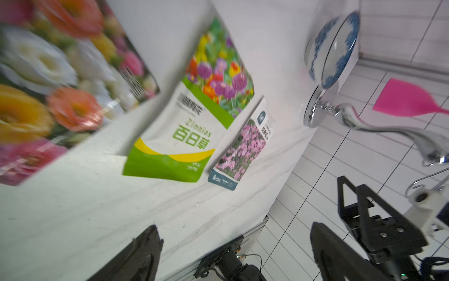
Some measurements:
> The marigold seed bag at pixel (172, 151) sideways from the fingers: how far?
7.1 centimetres left
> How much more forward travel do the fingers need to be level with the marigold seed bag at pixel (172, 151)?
Approx. 10.8 centimetres
